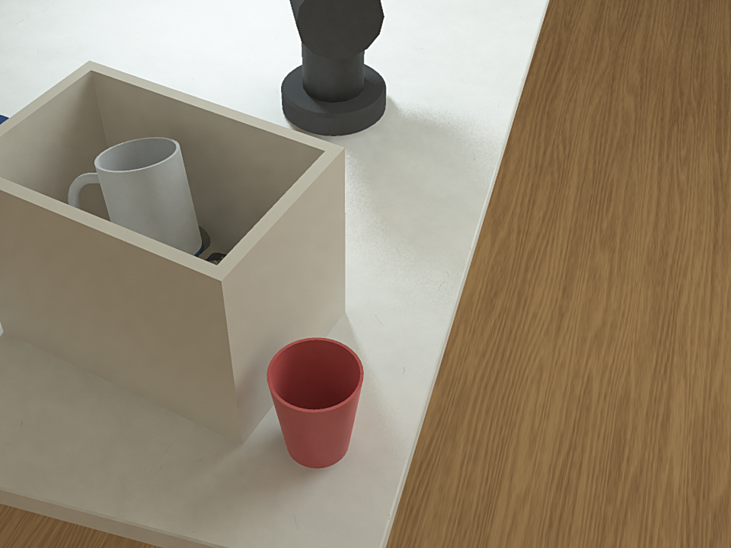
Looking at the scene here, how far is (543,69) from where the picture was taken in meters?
2.734

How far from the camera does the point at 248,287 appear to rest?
0.825m

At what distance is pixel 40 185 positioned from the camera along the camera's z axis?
3.226 ft

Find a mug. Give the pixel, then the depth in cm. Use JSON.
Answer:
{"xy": [146, 191], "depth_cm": 89.5}

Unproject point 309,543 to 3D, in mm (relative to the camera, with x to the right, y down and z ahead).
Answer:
(-49, 236, 858)

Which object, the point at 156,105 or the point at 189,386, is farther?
the point at 156,105

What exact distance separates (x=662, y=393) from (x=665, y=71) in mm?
1173

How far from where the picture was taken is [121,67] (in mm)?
1394

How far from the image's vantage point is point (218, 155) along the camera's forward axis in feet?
3.206

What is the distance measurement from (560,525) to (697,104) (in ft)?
4.565

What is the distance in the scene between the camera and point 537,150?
97.21 inches

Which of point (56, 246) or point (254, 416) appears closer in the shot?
point (56, 246)

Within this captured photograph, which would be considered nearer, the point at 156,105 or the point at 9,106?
the point at 156,105

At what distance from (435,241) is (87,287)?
42.1 cm

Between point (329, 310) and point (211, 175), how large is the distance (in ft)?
0.602

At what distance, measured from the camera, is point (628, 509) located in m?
1.728

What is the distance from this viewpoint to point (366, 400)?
0.971 meters

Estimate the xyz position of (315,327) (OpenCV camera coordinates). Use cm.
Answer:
(-5.1, 5.4, 99.5)
